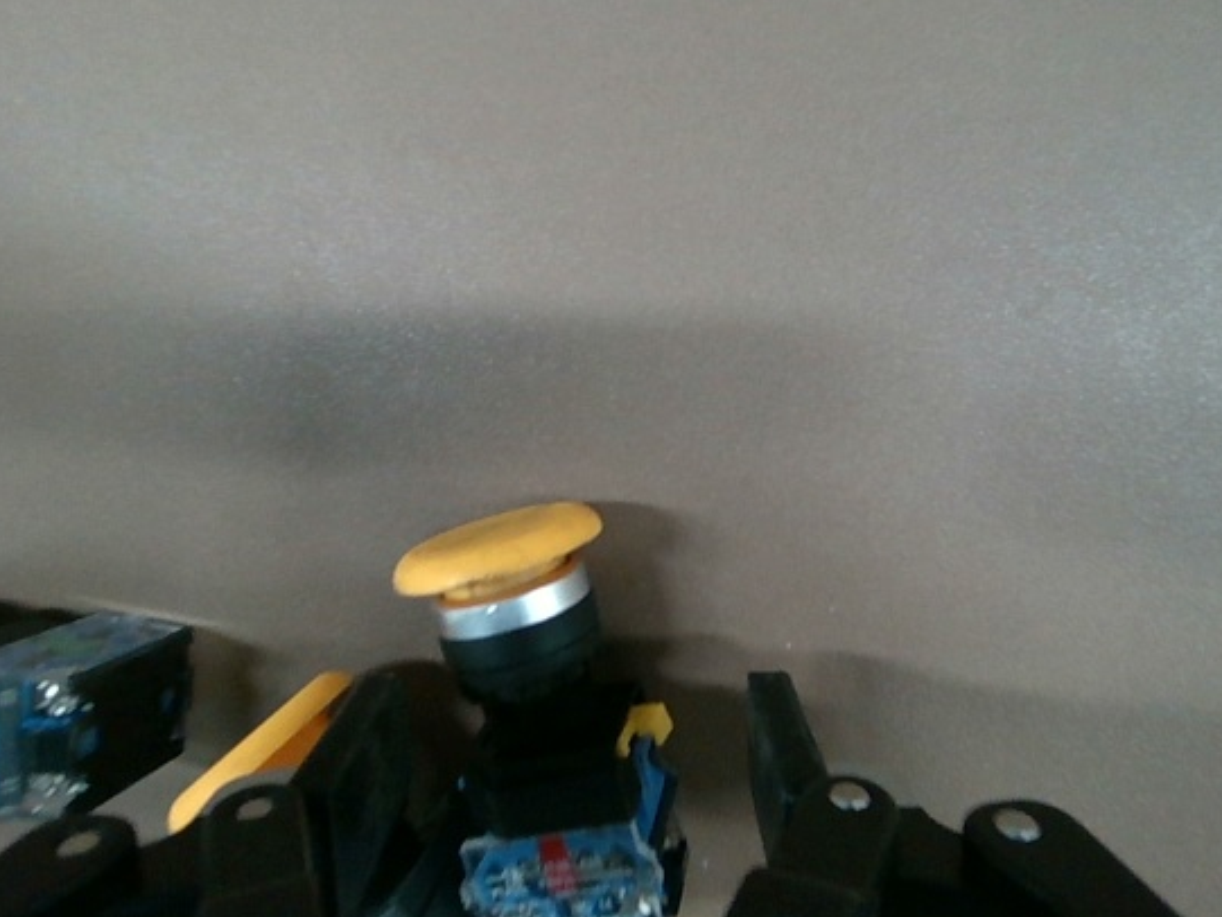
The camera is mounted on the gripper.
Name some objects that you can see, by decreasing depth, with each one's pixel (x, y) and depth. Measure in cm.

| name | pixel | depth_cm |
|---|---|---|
| yellow plastic part | [644, 719] | 16.0 |
| yellow plastic part | [285, 739] | 15.5 |
| yellow plastic part | [518, 547] | 15.3 |

